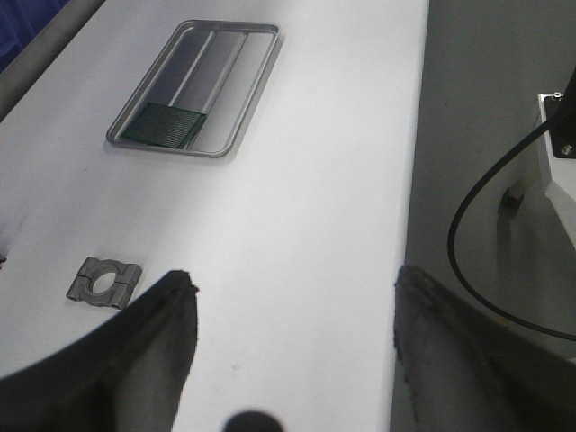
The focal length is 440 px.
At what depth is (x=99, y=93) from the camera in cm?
55.0

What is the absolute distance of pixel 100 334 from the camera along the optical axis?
83mm

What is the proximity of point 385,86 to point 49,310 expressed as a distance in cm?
39.7

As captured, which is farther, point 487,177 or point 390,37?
point 390,37

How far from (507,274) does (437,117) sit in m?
0.582

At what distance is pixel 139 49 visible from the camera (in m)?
0.597

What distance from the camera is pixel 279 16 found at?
606mm

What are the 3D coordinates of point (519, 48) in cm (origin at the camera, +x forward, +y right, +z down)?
(162.4, 84.3, -53.9)

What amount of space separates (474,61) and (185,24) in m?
1.318

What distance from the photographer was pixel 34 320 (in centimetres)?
37.1

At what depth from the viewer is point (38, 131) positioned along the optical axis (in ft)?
1.701

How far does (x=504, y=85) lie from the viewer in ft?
4.980

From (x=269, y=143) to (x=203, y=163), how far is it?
0.071 m

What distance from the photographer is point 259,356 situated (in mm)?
330

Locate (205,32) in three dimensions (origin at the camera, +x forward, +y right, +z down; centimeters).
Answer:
(59.8, -11.2, -22.0)

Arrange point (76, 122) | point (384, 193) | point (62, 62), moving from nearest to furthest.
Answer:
1. point (384, 193)
2. point (76, 122)
3. point (62, 62)

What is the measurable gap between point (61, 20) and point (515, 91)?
54.73 inches

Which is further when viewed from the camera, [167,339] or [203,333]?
[203,333]

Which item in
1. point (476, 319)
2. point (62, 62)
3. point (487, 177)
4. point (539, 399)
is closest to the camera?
point (539, 399)

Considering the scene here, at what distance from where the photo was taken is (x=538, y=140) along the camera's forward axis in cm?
42.3

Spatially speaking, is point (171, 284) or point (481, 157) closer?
point (171, 284)

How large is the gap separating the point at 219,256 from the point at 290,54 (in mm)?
289

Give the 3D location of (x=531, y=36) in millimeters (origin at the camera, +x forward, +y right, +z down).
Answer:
(1655, 903, -593)
